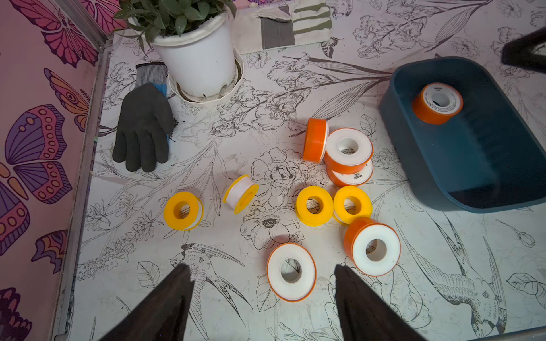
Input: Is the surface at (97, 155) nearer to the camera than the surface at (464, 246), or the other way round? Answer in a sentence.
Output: Depth-wise, of the surface at (464, 246) and the surface at (97, 155), the nearer is the surface at (464, 246).
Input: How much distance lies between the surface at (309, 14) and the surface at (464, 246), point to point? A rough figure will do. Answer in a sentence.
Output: As the crow flies, the surface at (309, 14) to the surface at (464, 246) is 21 inches.
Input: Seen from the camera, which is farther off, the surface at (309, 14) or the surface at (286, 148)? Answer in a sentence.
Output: Comparing the surface at (309, 14) with the surface at (286, 148), the object at greater depth is the surface at (309, 14).
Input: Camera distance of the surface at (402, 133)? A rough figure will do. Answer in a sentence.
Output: Measured from the camera, the surface at (402, 133) is 13 inches away.
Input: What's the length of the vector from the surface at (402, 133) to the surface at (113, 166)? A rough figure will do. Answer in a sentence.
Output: Measured in 3D, the distance from the surface at (402, 133) to the surface at (113, 166) is 21 inches.
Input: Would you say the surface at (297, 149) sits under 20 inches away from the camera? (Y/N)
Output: Y.
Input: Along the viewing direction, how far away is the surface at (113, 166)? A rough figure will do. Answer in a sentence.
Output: Looking through the camera, the surface at (113, 166) is about 15 inches away.
